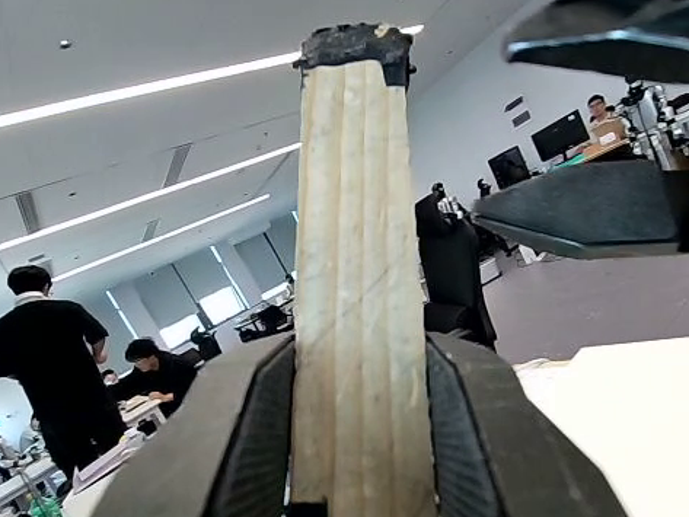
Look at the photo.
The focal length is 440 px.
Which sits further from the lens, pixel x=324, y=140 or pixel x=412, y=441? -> pixel x=324, y=140
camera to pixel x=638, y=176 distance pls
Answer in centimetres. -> 13.0 cm
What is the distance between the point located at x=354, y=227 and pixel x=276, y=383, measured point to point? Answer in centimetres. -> 4.0 cm
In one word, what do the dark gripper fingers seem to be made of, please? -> Plastic
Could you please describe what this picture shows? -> A long, cream-coloured, ribbed piece with a dark end stands upright between dark gripper fingers, with people, monitors and desks in a bright, tilted room behind it.
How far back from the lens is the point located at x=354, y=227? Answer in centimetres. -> 10.1 cm
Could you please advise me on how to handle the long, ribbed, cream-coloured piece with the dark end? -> Grip it gently but firmly.
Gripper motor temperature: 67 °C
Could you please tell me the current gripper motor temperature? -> The gripper motor temperature is 67 °C.
